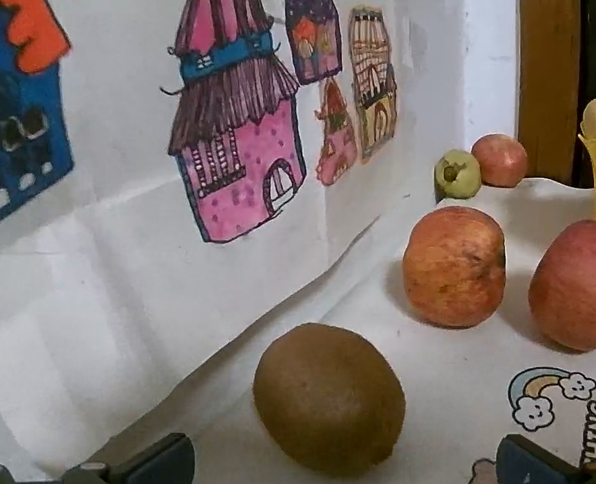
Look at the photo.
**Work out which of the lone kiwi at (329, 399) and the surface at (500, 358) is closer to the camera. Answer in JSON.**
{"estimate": "lone kiwi at (329, 399)"}

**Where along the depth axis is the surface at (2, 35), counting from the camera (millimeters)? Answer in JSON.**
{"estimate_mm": 106}

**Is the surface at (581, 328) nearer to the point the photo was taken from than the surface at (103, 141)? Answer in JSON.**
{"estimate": false}

